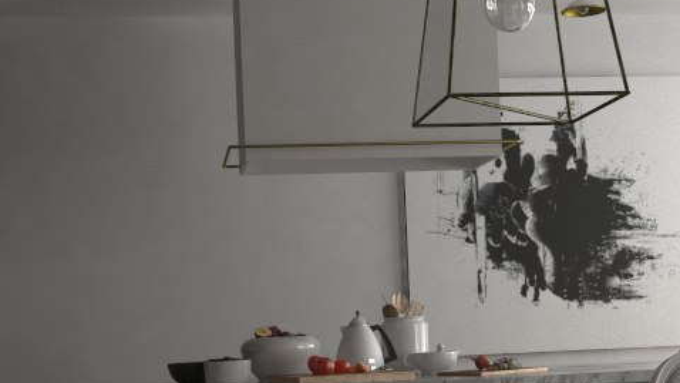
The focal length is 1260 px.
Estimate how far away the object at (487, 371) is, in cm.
436.8
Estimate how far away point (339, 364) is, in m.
4.087
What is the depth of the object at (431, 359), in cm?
447.6
